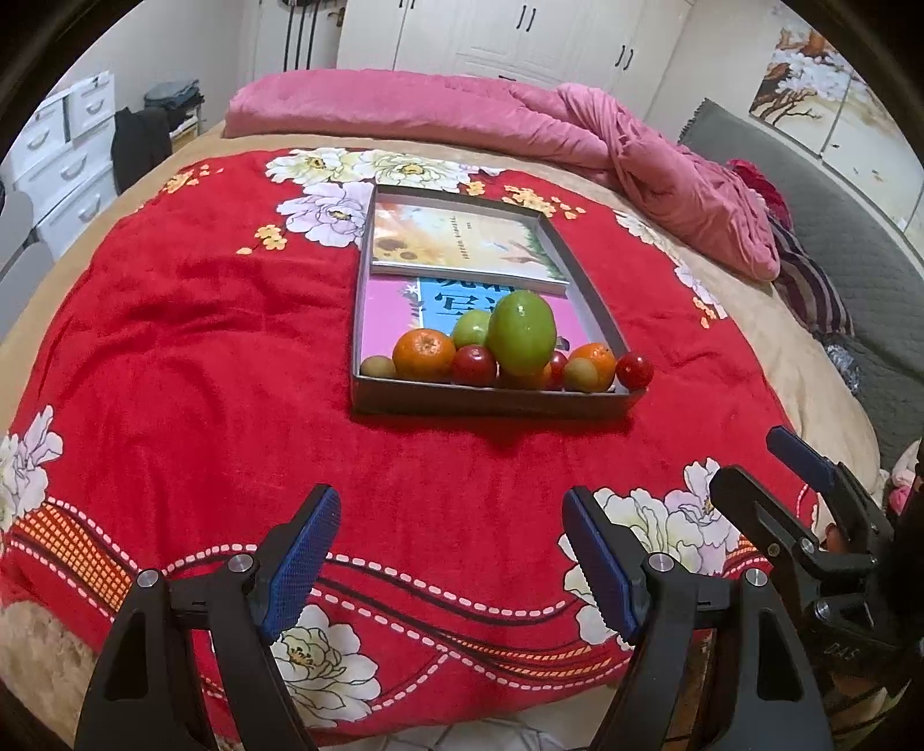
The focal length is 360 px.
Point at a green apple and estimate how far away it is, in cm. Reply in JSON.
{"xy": [521, 330], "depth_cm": 20.5}
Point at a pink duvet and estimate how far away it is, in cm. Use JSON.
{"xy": [367, 103], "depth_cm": 54.8}
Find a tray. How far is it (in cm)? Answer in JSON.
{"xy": [373, 394], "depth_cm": 21.4}
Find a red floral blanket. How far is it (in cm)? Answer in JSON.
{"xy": [184, 408], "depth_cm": 18.6}
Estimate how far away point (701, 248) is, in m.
0.639
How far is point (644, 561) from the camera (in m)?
0.073
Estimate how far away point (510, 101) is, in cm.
87.1
